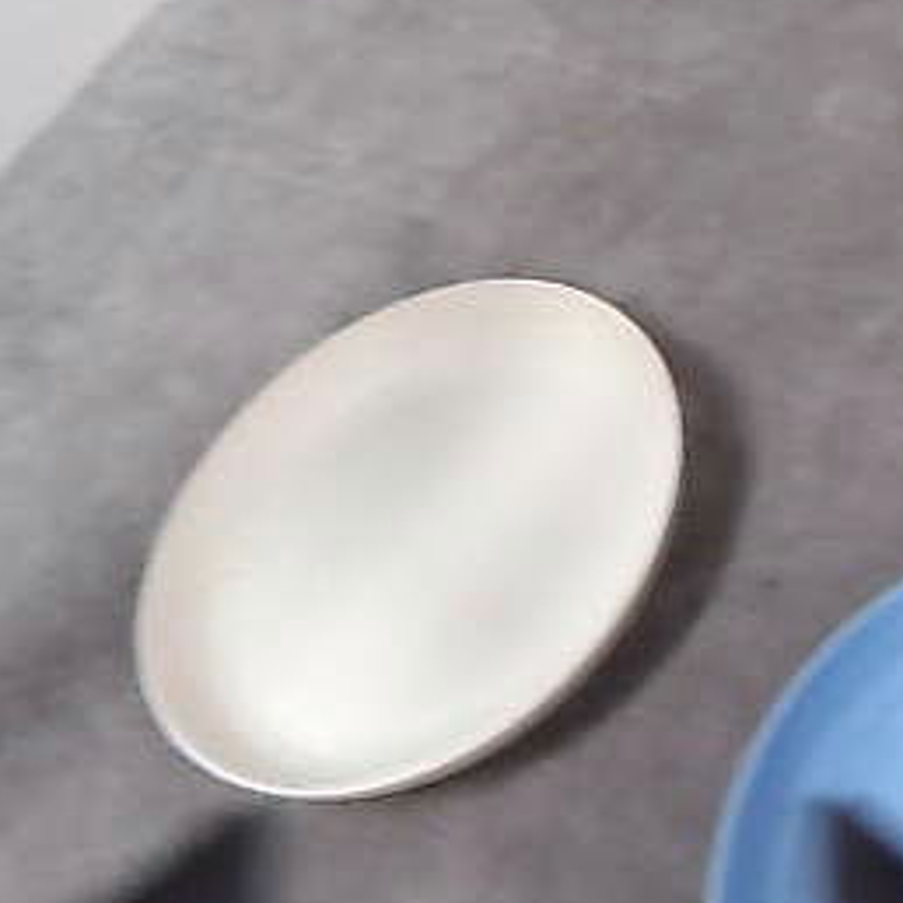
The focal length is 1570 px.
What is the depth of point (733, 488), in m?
0.485
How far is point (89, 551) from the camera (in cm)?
61.5
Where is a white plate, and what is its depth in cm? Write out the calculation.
Position in the image: (414, 540)
Endpoints: (196, 758), (632, 323)
Apparent size = sqrt((632 - 196)^2 + (758 - 323)^2) = 616 px
Real size: about 19.5 cm
Distance from the camera = focal length * real size / apparent size = 1570 * 19.5 / 616 = 49.7 cm
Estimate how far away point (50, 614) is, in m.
0.602
